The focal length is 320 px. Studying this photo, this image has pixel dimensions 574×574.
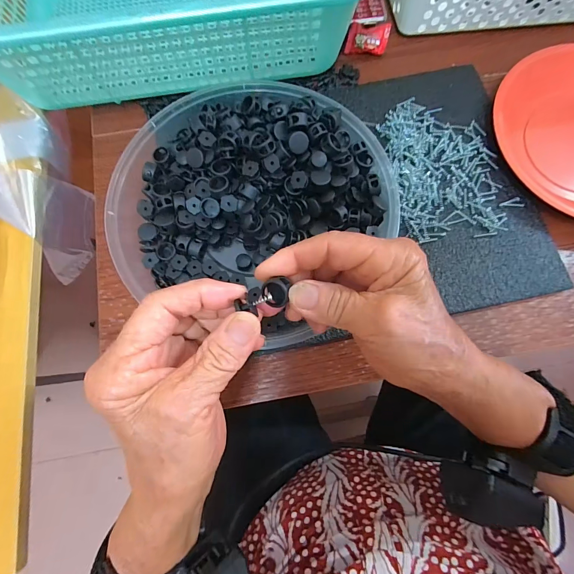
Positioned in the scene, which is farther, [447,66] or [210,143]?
[447,66]

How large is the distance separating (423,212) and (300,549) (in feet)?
1.012

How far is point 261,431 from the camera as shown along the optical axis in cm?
36.5

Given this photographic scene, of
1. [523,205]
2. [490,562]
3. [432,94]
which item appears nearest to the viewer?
[490,562]

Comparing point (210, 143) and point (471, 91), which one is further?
point (471, 91)

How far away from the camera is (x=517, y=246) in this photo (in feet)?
0.936

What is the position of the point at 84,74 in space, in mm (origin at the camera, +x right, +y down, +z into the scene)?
(-183, -192, 286)

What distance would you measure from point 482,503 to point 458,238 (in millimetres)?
205

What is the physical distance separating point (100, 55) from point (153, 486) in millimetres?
326

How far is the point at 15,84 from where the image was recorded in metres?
0.292

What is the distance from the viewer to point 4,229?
0.301m

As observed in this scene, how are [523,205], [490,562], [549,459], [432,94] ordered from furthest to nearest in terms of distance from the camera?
[432,94], [523,205], [490,562], [549,459]

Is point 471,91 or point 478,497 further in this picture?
point 471,91

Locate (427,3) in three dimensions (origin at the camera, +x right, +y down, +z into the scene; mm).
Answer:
(141, -284, 317)

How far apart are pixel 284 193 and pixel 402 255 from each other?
128 millimetres

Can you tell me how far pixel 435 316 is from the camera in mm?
165

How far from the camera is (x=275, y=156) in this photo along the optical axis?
0.253 meters

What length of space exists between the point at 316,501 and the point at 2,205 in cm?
40.4

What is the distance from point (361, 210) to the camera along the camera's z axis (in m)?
0.263

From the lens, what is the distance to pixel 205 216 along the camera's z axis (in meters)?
0.267

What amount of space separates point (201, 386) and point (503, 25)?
0.478 meters

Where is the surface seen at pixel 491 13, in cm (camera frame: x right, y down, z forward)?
(21.5, -28.8, 33.2)

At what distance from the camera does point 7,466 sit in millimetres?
250
